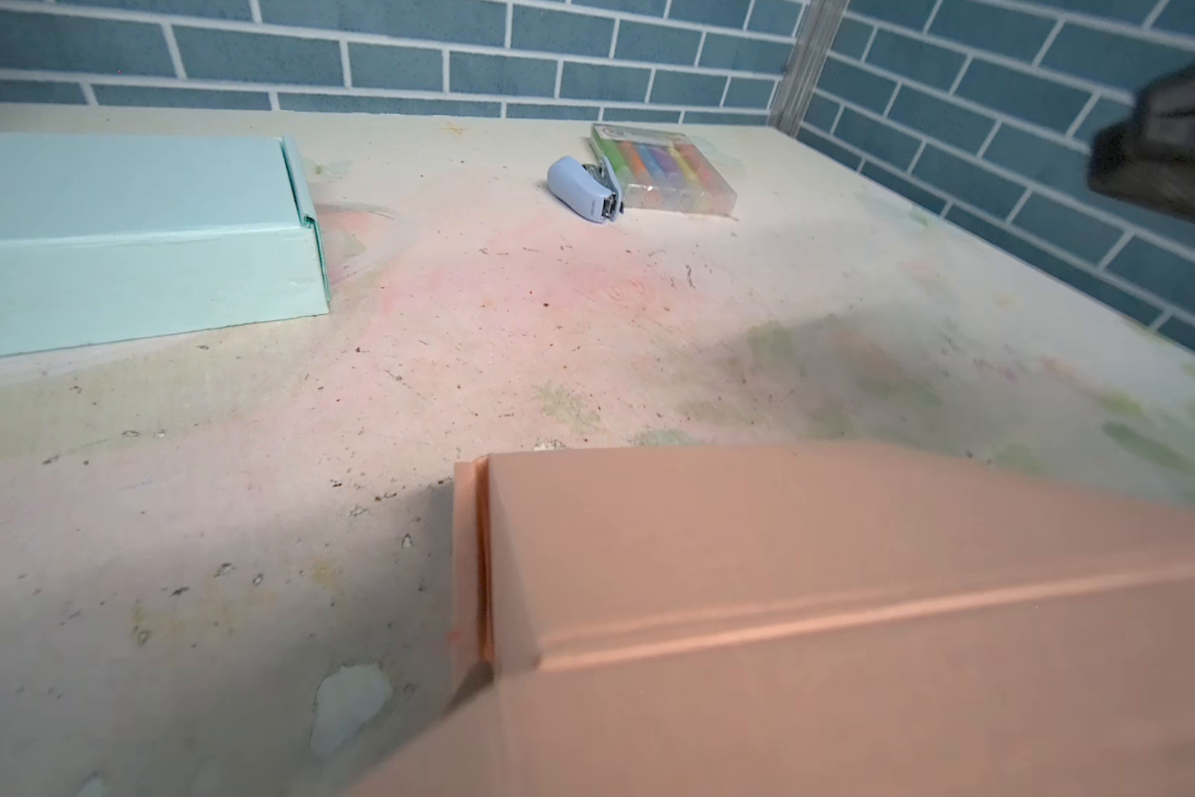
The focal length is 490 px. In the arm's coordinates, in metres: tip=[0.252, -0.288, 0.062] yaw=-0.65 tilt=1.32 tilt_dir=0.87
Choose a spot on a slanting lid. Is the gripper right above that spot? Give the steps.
Slanting lid: at (212, 197)
Where the gripper would land: (539, 776)
Gap right in the image ≈ -0.167 m
Gap up in the image ≈ 0.188 m
Image right, in the arm's axes = (cos(yaw), sin(yaw)) = (cos(-0.65), sin(-0.65)) = (0.796, -0.605)
Image up, in the arm's axes = (-sin(yaw), cos(yaw)) = (0.605, 0.796)
Move = gap right × image right + gap up × image up = -0.167 × (0.796, -0.605) + 0.188 × (0.605, 0.796) = (-0.019, 0.251) m
New position = tip + move = (0.252, -0.288) + (-0.019, 0.251) = (0.233, -0.037) m
Distance to move = √((-0.019)² + 0.251²) = 0.252 m
Lined up (within 0.02 m)? 0.252 ≥ 0.02, so no
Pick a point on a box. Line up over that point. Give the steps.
Box: at (70, 240)
Where the gripper would land: (539, 776)
Gap right in the image ≈ -0.193 m
Gap up in the image ≈ 0.141 m
Image right, in the arm's axes = (cos(yaw), sin(yaw)) = (cos(-0.65), sin(-0.65)) = (0.796, -0.605)
Image up, in the arm's axes = (-sin(yaw), cos(yaw)) = (0.605, 0.796)
Move = gap right × image right + gap up × image up = -0.193 × (0.796, -0.605) + 0.141 × (0.605, 0.796) = (-0.068, 0.229) m
New position = tip + move = (0.252, -0.288) + (-0.068, 0.229) = (0.184, -0.059) m
Distance to move = √((-0.068)² + 0.229²) = 0.239 m
Lined up before moving (within 0.02 m)? 0.239 ≥ 0.02, so no
